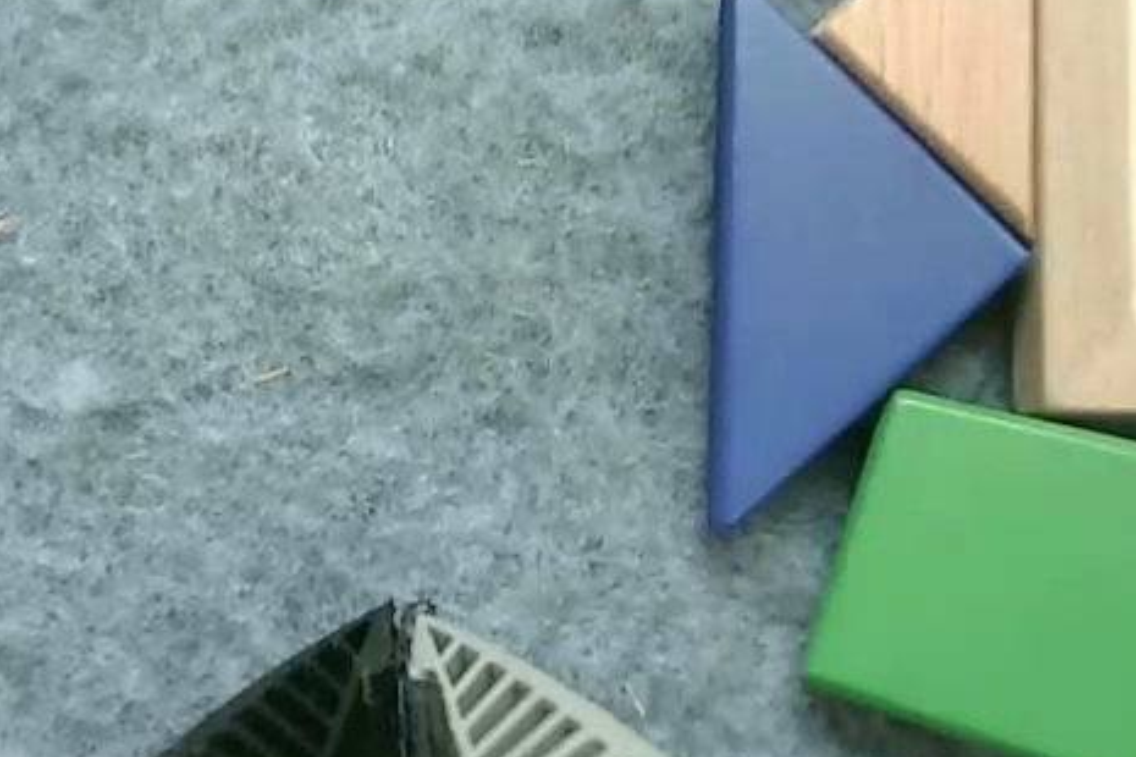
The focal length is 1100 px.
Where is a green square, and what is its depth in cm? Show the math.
Pixel: (1029, 562)
Endpoints: (978, 738), (1072, 427)
Size in the image = √((1072 − 978)² + (738 − 427)²) = 325 px
True size ≈ 3.4 cm
Distance = focal length × true size ÷ size in the image = 1100 × 3.4 ÷ 325 = 11.5 cm
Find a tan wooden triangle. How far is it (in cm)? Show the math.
Pixel: (932, 30)
Endpoints: (844, 62), (1032, 62)
Size in the image = 1032 − 844 = 188 px
True size ≈ 2.0 cm
Distance = focal length × true size ÷ size in the image = 1100 × 2.0 ÷ 188 = 11.7 cm
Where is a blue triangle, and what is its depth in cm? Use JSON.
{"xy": [856, 250], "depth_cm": 12.3}
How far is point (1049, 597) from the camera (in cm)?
11.4
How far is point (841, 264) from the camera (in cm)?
12.3
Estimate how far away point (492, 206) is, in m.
0.14
